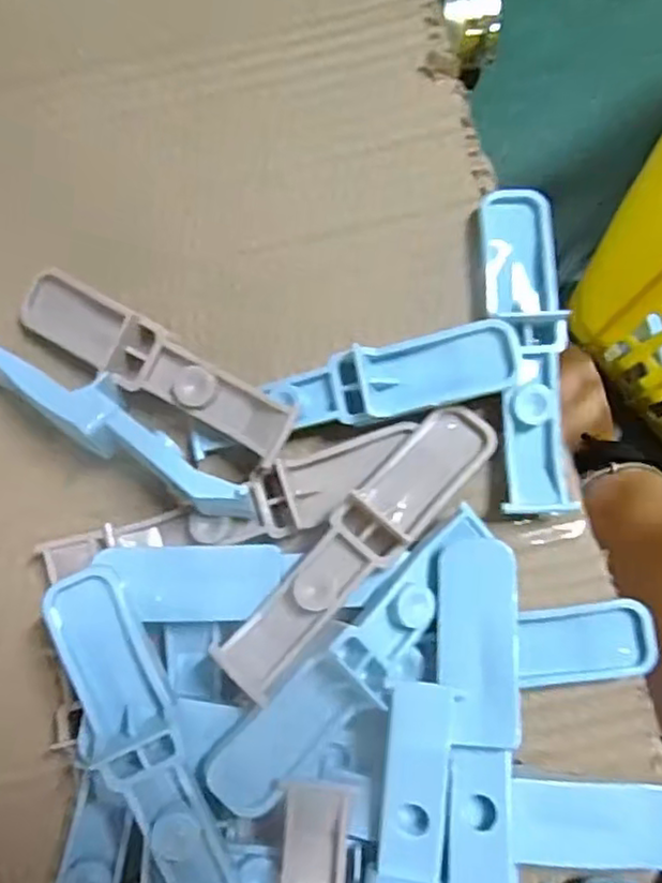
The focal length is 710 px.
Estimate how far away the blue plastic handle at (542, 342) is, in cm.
21.1
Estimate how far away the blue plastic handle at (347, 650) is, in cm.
19.0
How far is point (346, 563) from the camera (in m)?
0.19
